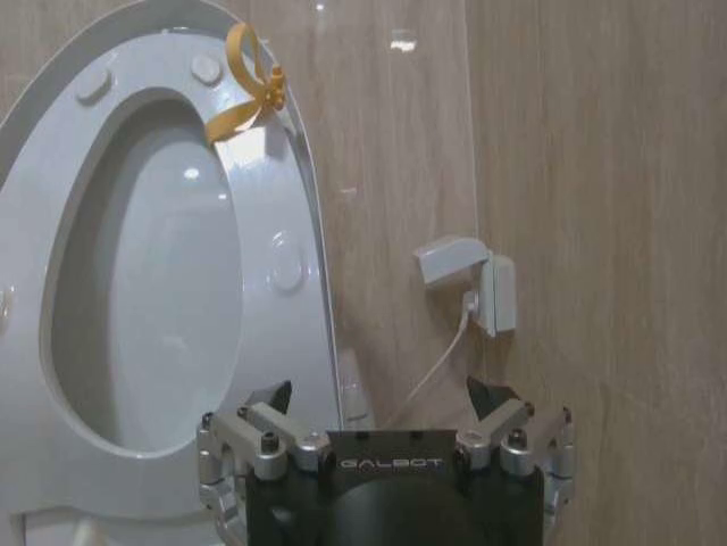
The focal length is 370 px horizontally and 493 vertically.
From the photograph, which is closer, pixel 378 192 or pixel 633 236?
pixel 633 236

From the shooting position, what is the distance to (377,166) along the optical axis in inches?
28.47

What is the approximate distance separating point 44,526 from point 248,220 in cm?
29.8

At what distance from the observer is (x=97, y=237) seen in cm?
40.9

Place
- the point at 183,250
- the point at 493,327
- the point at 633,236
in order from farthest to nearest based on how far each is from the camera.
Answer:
1. the point at 493,327
2. the point at 183,250
3. the point at 633,236

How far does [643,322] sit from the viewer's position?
0.344m

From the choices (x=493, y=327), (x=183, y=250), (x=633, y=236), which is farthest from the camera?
(x=493, y=327)

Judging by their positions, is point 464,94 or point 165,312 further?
point 464,94

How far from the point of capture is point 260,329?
0.358m

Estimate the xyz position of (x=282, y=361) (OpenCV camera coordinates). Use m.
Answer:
(-0.085, 0.059, 0.356)

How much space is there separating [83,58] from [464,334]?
0.666m

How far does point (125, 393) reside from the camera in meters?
0.412

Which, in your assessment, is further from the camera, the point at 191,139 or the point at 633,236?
the point at 191,139

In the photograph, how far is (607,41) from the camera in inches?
14.50

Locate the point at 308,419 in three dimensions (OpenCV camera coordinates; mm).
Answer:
(-60, 102, 357)

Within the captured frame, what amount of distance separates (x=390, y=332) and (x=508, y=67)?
400 millimetres

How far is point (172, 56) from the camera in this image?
16.93 inches

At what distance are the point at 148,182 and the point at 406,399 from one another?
0.516 m

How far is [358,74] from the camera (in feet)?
2.376

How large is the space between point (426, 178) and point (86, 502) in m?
0.625

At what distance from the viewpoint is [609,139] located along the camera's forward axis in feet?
1.216

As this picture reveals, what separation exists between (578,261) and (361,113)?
454mm

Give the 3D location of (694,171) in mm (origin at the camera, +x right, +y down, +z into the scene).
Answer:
(257, -64, 288)
